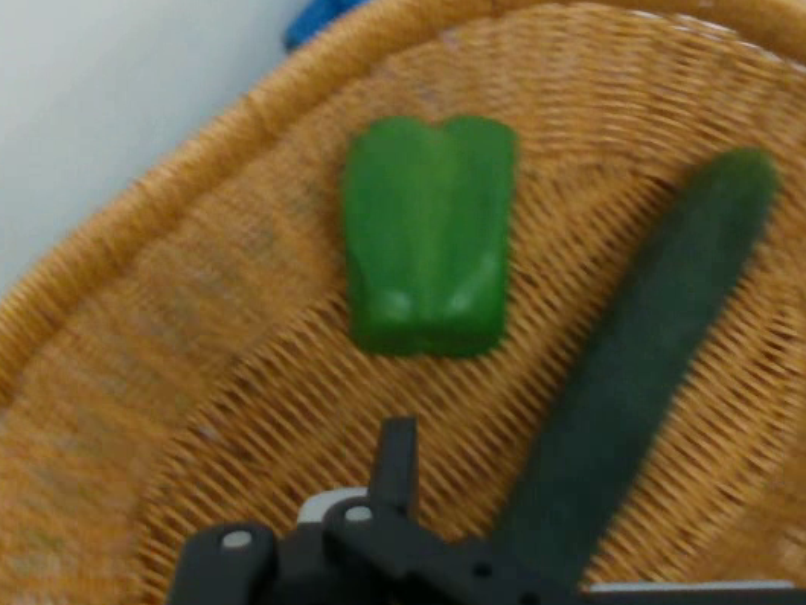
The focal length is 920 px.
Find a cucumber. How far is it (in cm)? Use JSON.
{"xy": [636, 372], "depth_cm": 30.8}
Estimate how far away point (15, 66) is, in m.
0.418
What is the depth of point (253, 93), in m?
0.310
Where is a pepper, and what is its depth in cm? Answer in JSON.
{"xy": [430, 236], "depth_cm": 30.2}
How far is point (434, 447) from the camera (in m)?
0.338
